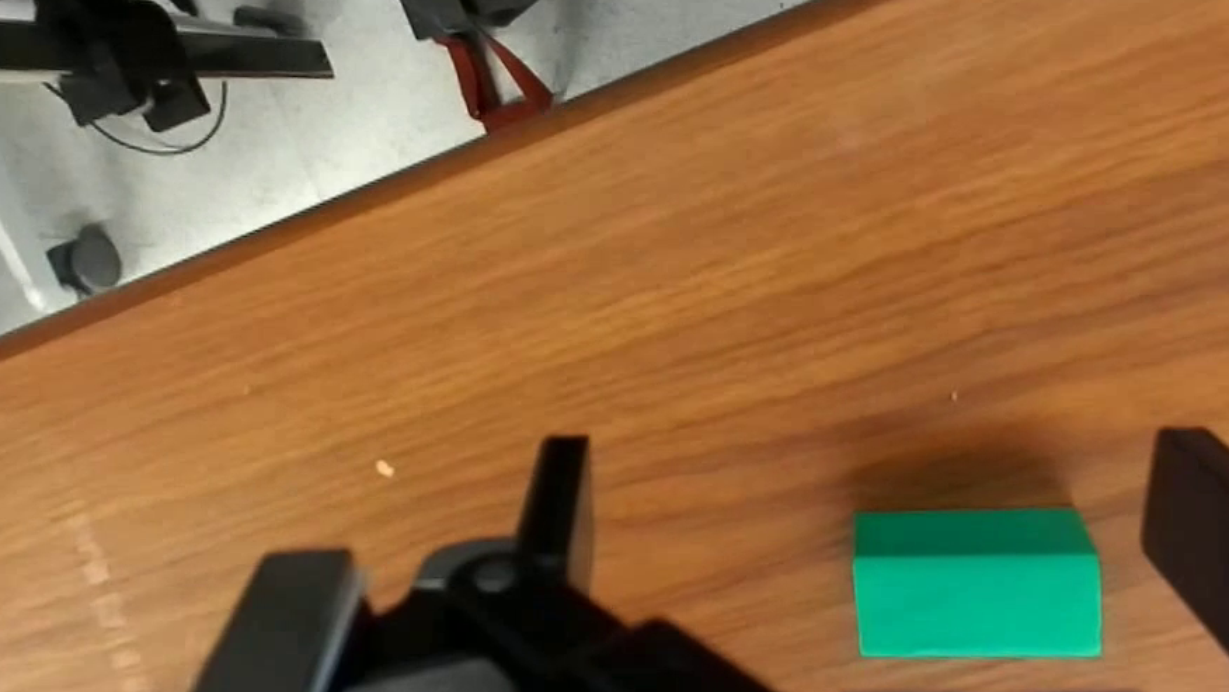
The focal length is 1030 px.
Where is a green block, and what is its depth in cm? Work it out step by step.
Pixel: (979, 604)
Endpoints: (853, 582), (1102, 582)
Size in the image = 1102 - 853 = 249 px
True size ~ 6.1 cm
Distance = focal length * true size / size in the image = 1030 * 6.1 / 249 = 25.2 cm
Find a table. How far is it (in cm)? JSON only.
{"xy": [703, 308], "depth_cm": 28.1}
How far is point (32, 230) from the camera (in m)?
1.23
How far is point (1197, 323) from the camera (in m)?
0.26
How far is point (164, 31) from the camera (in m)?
0.35
